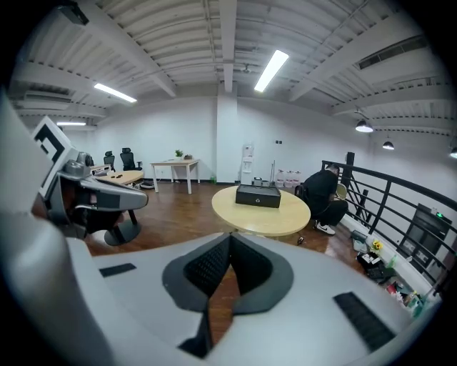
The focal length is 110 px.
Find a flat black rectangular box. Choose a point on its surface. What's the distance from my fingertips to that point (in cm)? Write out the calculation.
Where the fingertips would meet: pixel (222, 231), depth ≈ 10.7 cm
Flat black rectangular box: pixel (258, 196), depth ≈ 54.4 cm
Forward = object depth - fingertip depth = 54.4 - 10.7 = 43.7 cm
Right of the fingertips ≈ 15.8 cm
Down from the fingertips ≈ 3.0 cm
Total distance = √(forward² + right² + down²) = √(43.7² + 15.8² + 3.0²) = 46.6 cm
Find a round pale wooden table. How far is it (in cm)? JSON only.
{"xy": [243, 215], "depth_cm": 46.9}
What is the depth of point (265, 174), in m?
3.155
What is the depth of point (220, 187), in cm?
290.2
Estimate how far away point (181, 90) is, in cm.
245.0
